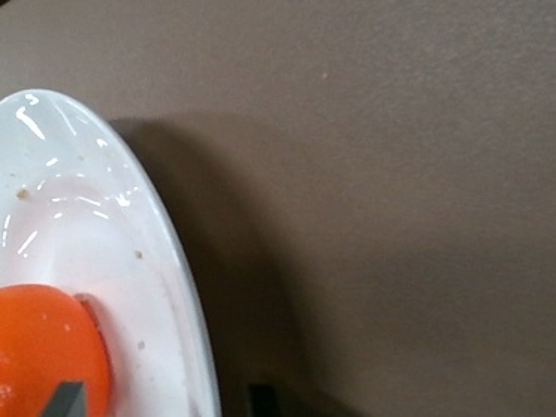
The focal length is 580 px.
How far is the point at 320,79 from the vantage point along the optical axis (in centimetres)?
16.4

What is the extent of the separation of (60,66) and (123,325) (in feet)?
0.415

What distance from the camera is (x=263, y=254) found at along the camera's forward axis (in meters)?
0.180

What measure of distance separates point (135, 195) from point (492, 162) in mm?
111

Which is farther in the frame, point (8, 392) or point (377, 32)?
point (8, 392)

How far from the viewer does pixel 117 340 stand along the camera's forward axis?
225 mm

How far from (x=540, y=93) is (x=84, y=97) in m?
0.186

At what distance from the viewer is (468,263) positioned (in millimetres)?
139

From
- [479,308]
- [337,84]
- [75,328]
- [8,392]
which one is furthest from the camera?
[75,328]

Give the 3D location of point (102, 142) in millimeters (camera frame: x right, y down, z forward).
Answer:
(-59, -22, 187)

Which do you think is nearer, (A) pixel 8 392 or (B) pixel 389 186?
(B) pixel 389 186

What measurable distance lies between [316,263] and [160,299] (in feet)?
0.219

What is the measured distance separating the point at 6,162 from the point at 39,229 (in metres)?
0.035

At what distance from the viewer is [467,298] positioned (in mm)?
139

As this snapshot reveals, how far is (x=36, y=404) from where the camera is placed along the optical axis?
19.3 cm

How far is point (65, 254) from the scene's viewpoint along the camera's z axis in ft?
0.819

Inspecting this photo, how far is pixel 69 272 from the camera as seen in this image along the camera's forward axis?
0.819 feet

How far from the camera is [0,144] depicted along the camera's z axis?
24.0 cm

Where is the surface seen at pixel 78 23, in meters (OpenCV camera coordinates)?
(-0.089, -0.083, 0.250)

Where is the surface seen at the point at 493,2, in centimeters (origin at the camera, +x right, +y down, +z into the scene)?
(4.7, -4.5, 13.3)

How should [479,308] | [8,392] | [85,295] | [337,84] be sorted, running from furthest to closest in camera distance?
[85,295] → [8,392] → [337,84] → [479,308]

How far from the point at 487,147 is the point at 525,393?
5.4 centimetres
